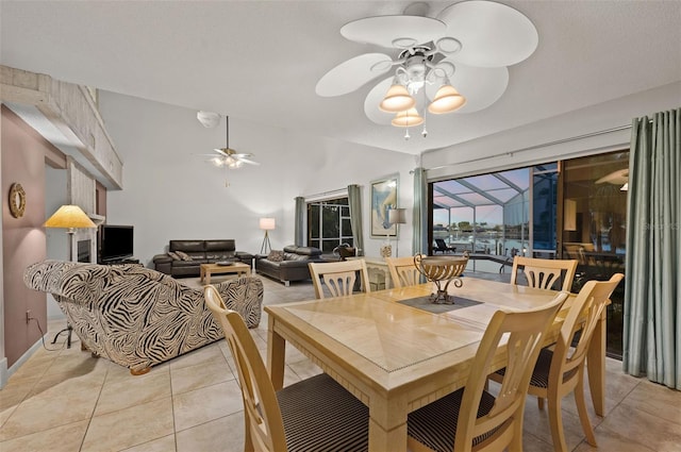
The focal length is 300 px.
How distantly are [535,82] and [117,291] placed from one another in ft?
11.3

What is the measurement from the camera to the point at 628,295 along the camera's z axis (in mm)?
2480

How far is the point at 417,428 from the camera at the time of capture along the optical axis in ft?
3.64

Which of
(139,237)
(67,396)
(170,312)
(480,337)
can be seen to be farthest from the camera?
(139,237)

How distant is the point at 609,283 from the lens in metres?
1.44

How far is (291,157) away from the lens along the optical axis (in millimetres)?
8758

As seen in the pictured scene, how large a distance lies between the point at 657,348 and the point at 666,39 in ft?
7.11

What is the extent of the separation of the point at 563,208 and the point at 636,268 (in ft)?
2.83

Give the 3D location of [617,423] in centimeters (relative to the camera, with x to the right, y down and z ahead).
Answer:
(167, 119, 182)

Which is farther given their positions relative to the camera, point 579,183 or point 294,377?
point 579,183

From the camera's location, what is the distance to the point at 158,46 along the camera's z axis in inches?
67.4

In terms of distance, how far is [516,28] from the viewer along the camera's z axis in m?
1.15

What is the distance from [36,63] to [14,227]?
1.39m

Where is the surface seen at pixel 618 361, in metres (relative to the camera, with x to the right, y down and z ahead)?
(2.49, 1.21, 2.70)

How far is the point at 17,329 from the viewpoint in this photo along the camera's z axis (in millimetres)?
2510

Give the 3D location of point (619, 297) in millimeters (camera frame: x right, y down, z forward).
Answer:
(2677, 683, 2889)

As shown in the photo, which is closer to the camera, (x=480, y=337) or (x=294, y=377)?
(x=480, y=337)

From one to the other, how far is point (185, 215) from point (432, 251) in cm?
618

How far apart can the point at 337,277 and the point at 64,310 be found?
235 cm

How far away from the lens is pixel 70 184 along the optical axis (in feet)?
12.0

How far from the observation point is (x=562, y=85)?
7.27 feet

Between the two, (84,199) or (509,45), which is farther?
(84,199)

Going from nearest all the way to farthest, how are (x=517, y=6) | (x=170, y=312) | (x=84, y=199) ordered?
(x=517, y=6)
(x=170, y=312)
(x=84, y=199)
